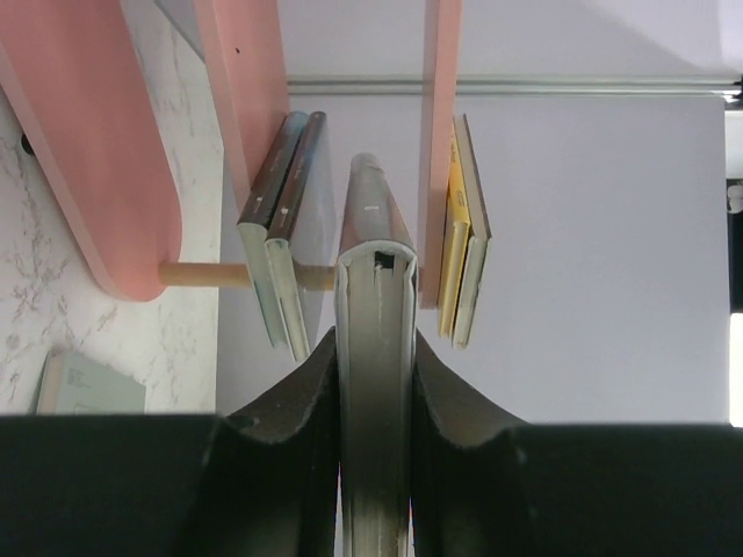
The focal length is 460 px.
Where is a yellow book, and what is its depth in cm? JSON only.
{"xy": [457, 211], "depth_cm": 36.1}
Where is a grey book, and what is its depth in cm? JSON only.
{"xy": [377, 261], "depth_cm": 9.4}
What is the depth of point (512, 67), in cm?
79.5
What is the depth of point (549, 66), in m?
0.79
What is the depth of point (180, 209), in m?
0.61
